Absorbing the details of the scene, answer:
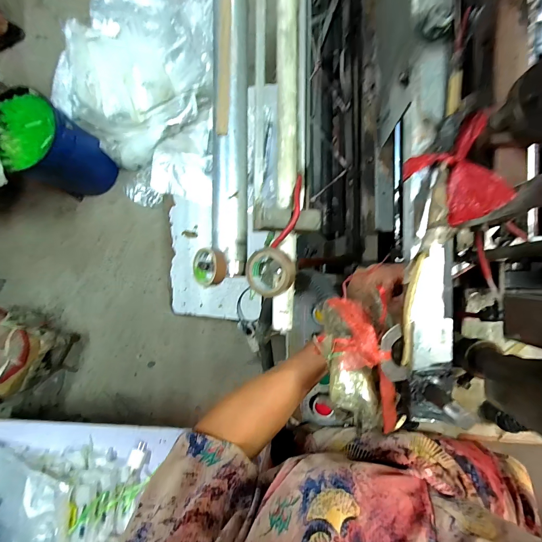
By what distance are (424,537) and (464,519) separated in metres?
0.05

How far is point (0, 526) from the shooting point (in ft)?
3.08

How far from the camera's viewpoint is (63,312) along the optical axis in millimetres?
1464

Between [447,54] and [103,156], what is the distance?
1.44 meters

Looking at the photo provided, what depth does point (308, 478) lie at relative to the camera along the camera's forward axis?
0.821 ft

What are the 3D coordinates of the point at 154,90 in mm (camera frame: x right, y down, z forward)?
(-474, -735, 1240)

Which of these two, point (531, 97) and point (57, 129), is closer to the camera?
point (531, 97)

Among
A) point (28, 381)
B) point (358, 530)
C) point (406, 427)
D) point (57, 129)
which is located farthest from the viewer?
point (28, 381)

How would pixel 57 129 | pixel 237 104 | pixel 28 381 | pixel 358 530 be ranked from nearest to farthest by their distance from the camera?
pixel 358 530, pixel 237 104, pixel 57 129, pixel 28 381

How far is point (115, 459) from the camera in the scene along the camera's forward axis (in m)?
0.99

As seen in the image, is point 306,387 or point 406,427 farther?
point 406,427

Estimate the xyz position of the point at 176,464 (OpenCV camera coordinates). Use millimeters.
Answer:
(-93, 191, 301)

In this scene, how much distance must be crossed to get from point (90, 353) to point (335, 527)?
62.83 inches

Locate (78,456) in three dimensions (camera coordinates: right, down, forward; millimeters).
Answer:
(-630, 607, 998)

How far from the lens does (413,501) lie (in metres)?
0.24

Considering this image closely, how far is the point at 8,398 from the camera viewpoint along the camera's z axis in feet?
4.07

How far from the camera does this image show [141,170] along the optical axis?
1.40 m

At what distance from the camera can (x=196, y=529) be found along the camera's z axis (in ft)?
0.75

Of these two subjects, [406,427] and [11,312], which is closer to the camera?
[406,427]

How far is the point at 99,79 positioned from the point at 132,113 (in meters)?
0.15

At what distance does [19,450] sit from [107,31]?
5.785 feet

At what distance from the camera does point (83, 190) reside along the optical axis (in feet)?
4.44

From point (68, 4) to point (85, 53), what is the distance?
1.768ft
